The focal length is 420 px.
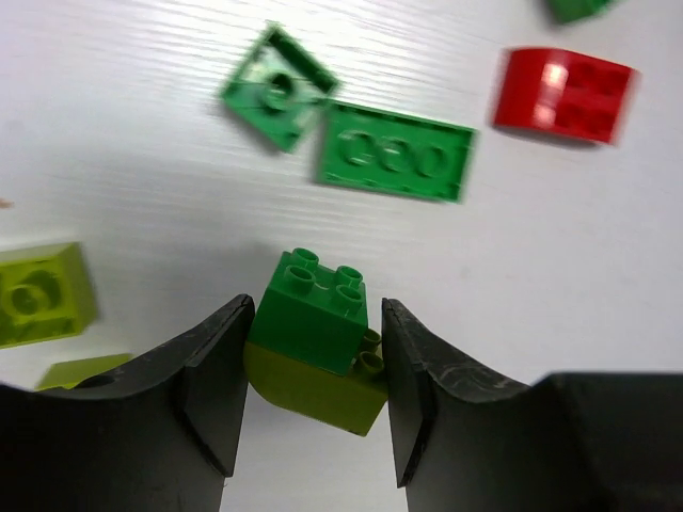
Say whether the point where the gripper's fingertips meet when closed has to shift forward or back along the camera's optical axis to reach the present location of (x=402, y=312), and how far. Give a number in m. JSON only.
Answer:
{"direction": "back", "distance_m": 0.024}

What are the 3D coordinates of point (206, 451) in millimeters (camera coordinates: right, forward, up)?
(-27, 90, -41)

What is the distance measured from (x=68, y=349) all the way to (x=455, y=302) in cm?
17.9

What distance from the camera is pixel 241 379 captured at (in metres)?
0.123

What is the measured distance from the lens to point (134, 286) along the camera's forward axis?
17.6 centimetres

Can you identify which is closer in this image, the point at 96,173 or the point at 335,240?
the point at 96,173

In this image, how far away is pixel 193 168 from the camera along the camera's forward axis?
0.167 m

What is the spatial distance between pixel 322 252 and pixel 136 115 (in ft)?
0.303

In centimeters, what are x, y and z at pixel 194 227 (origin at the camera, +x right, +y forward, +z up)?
(-5.8, 17.4, 1.3)

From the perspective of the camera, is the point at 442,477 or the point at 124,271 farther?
the point at 124,271

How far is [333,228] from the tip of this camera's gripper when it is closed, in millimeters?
49

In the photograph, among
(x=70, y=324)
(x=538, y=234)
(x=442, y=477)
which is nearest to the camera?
(x=442, y=477)

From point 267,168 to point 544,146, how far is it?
13.1 cm

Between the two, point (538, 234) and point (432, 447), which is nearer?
point (432, 447)

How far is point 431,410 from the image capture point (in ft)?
0.228

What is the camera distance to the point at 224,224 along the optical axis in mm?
176

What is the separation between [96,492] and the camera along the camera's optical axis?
5.5 cm

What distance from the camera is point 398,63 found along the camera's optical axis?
17.2 cm

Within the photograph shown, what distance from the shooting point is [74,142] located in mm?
156

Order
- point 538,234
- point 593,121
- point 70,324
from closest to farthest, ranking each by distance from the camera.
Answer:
point 70,324 → point 593,121 → point 538,234

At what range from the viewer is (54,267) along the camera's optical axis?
0.490ft

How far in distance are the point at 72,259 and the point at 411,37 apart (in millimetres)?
160

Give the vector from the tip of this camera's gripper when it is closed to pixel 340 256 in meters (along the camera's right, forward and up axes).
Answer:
(0.009, 0.042, 0.018)

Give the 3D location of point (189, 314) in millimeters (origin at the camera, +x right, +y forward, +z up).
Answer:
(-64, 185, -24)

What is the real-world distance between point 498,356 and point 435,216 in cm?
9.1

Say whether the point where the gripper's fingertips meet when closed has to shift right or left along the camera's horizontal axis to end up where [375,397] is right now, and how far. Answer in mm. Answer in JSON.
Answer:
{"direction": "right", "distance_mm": 18}

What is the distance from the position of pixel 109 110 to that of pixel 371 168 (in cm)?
10.4
